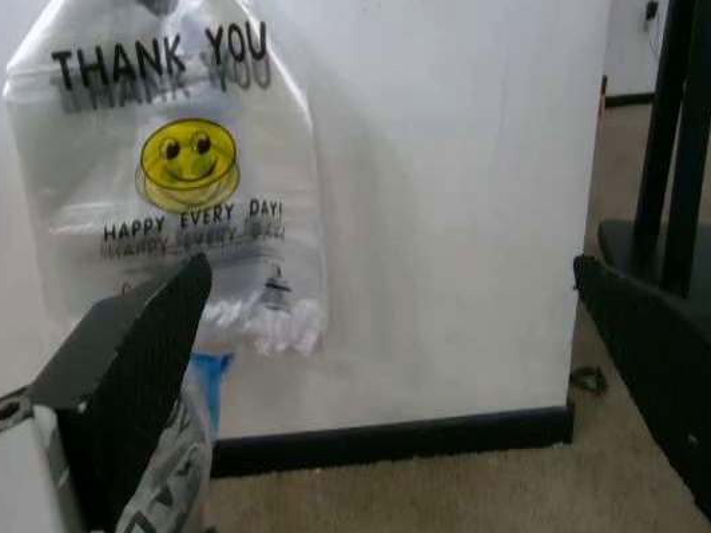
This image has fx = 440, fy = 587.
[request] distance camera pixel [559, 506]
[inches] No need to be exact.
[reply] Approx. 23 inches
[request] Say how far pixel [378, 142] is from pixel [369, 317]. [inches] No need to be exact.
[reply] Approx. 7 inches
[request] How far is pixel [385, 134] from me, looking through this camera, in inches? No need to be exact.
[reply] Approx. 21 inches
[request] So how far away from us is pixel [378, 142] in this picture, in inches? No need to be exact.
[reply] Approx. 21 inches
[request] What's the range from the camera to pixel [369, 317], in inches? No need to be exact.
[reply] Approx. 23 inches
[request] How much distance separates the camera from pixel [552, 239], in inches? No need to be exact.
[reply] Approx. 23 inches
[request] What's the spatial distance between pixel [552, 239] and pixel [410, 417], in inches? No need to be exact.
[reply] Approx. 11 inches
